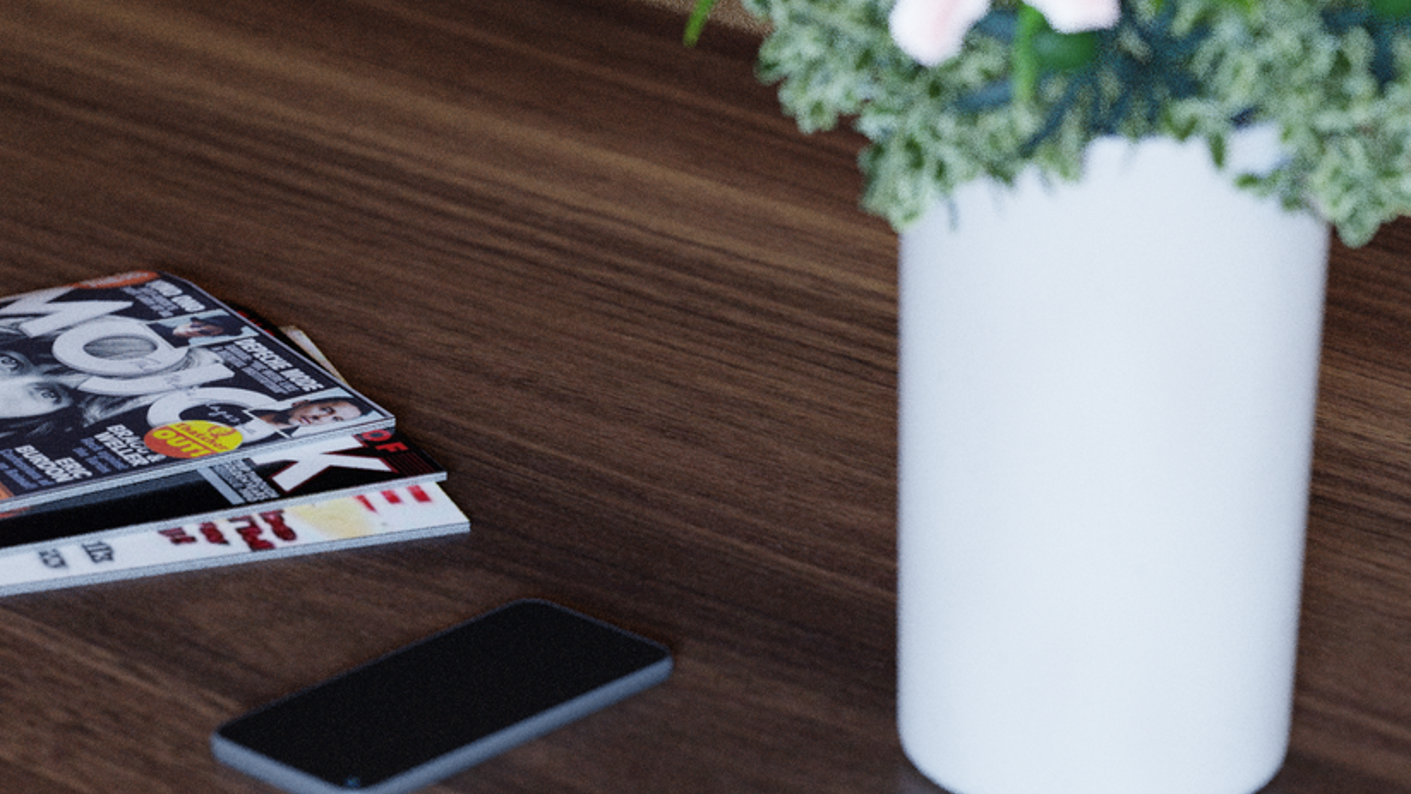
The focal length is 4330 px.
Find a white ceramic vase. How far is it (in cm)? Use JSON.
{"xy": [1106, 484], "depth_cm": 120.0}
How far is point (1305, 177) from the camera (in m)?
1.142
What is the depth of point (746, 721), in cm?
129.6
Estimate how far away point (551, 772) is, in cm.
127.1
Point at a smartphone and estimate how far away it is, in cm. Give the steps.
Pixel: (439, 703)
Edge pixels: (227, 762), (657, 643)
Size in the image = sqrt((657 - 227)^2 + (762 - 643)^2) = 446 px
Physical size: about 13.4 cm
Depth = focal length * physical size / size in the image = 4330 * 13.4 / 446 = 130.1 cm
